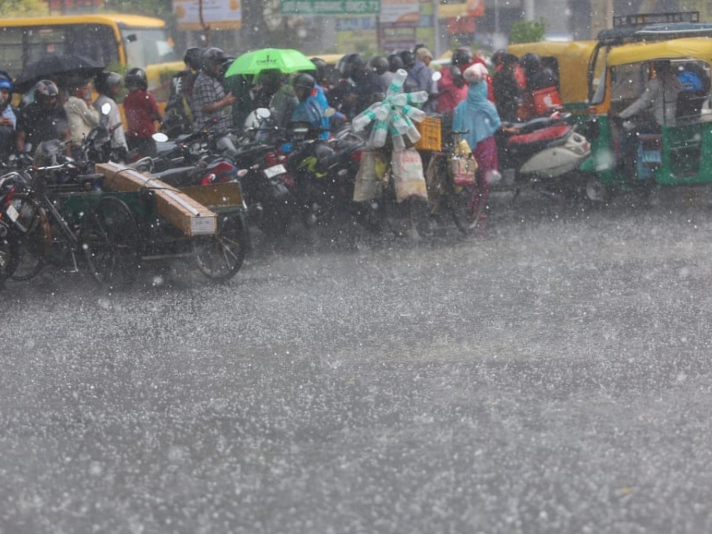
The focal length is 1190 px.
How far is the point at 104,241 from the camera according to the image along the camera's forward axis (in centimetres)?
1015

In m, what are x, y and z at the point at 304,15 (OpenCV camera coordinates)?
(-1.54, -7.54, 35.73)

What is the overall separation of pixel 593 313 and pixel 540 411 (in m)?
2.56

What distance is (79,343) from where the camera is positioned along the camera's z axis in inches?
310

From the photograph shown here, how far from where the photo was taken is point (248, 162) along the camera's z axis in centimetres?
1217

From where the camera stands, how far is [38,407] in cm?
619

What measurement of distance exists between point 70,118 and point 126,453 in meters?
7.97

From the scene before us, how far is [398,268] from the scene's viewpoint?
10.5 meters

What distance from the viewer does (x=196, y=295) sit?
9601 mm

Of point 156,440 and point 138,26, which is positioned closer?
point 156,440

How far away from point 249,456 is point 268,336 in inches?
105

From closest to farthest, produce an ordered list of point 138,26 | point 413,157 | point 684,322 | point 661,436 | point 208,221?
point 661,436 → point 684,322 → point 208,221 → point 413,157 → point 138,26

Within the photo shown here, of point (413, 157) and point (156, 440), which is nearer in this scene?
point (156, 440)

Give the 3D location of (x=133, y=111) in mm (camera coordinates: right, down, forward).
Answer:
(-2604, -1818, 13982)

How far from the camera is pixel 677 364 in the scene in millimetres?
6529

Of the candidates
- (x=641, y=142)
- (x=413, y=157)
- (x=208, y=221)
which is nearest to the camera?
(x=208, y=221)

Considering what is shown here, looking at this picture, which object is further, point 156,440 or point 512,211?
point 512,211

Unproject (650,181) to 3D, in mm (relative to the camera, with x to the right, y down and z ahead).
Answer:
(3448, -1003, 13850)

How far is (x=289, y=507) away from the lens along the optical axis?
448cm

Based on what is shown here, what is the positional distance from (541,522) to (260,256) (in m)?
7.87

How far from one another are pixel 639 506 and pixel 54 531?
2125mm

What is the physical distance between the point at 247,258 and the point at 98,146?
1797 mm

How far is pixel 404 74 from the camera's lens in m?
11.7
